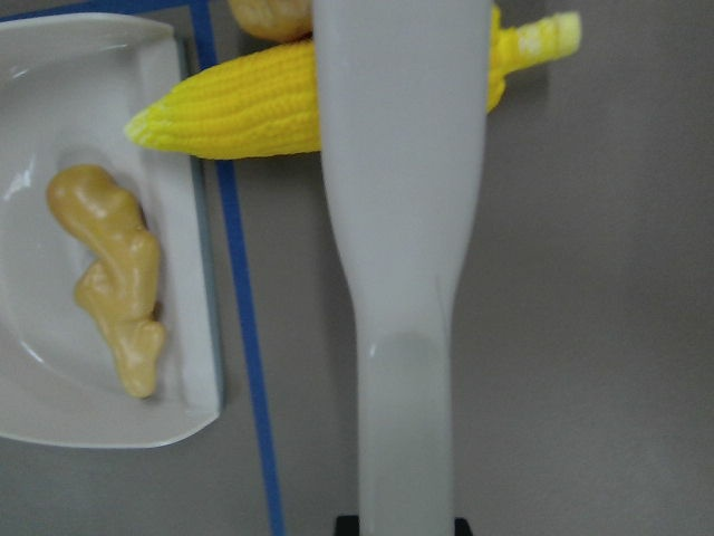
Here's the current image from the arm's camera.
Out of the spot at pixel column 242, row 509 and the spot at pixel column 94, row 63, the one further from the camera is the spot at pixel column 242, row 509.
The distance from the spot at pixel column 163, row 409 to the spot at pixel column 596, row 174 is 27.8 cm.
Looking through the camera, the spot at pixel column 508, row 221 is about 25.5 cm away.
